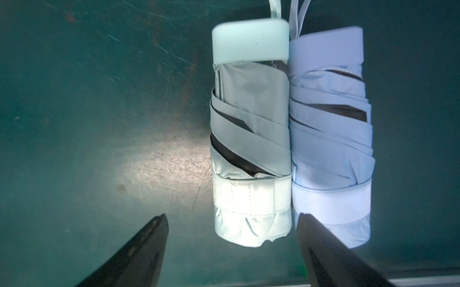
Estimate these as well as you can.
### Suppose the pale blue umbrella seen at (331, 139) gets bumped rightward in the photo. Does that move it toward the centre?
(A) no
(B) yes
A

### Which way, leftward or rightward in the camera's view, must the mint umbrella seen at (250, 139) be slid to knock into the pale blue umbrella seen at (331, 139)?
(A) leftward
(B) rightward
B

